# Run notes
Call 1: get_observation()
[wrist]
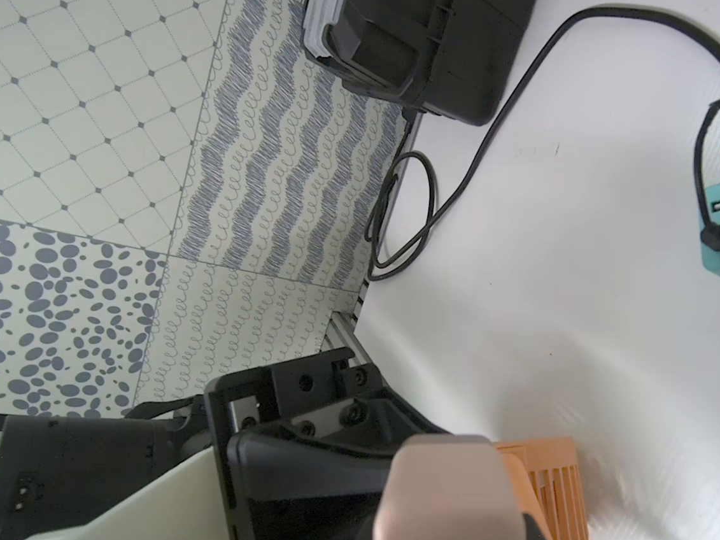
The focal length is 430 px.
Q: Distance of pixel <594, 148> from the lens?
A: approx. 337 mm
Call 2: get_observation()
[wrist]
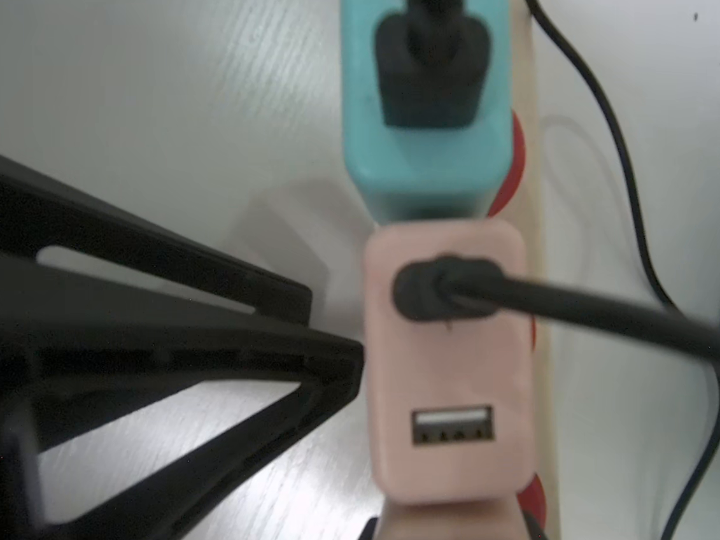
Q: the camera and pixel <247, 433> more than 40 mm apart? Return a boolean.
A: true
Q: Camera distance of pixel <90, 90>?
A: approx. 142 mm
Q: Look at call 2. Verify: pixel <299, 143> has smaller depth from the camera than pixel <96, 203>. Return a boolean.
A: false
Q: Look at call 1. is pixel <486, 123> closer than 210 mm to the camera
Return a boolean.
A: false
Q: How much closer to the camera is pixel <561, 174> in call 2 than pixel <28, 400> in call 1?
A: 537 mm
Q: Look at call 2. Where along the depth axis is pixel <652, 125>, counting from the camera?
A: approx. 125 mm
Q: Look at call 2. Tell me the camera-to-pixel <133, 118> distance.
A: approx. 141 mm
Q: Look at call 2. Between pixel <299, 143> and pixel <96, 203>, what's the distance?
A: approx. 61 mm
